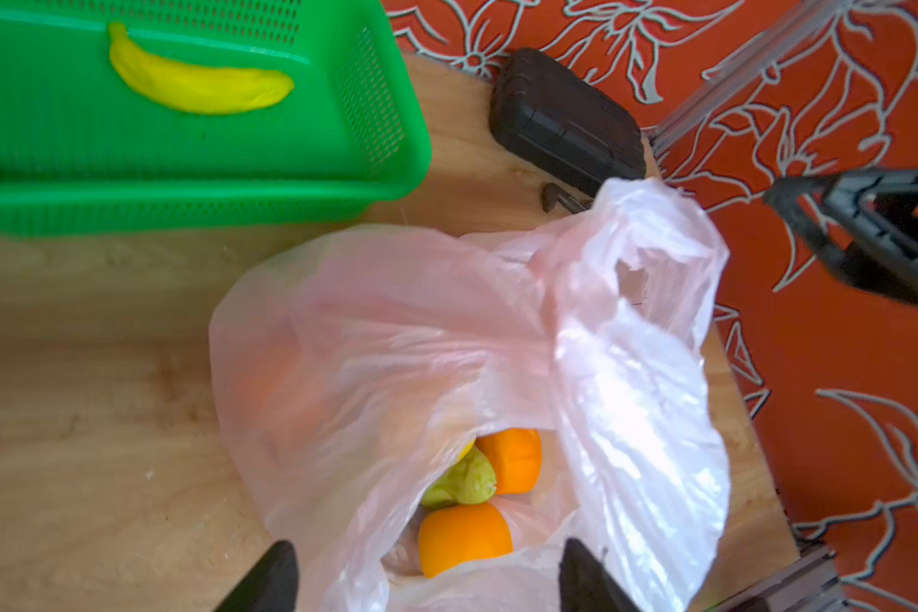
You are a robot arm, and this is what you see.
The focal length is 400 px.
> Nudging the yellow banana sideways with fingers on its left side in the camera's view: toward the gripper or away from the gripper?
toward the gripper
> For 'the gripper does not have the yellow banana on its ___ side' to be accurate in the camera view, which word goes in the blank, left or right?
right
